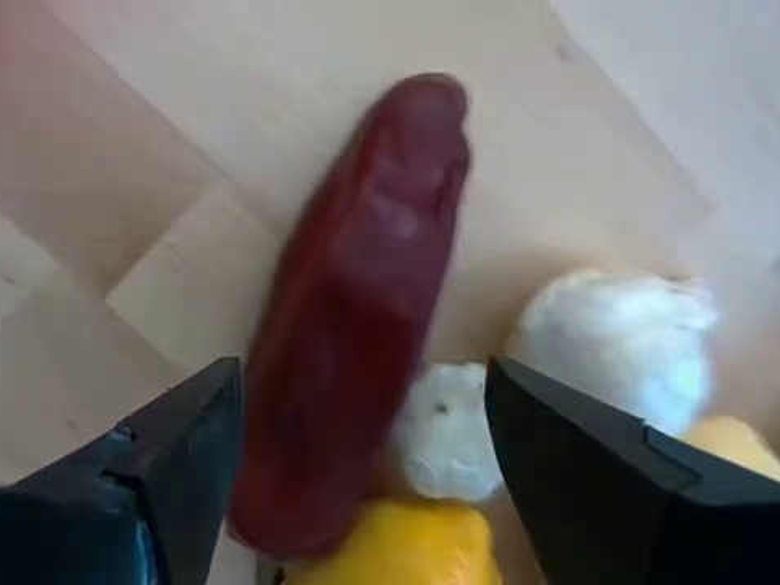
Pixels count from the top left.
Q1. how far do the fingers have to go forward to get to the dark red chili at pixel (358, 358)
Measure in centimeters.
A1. About 1.1 cm.

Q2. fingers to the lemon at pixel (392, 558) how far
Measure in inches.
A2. Distance is 1.8 in.

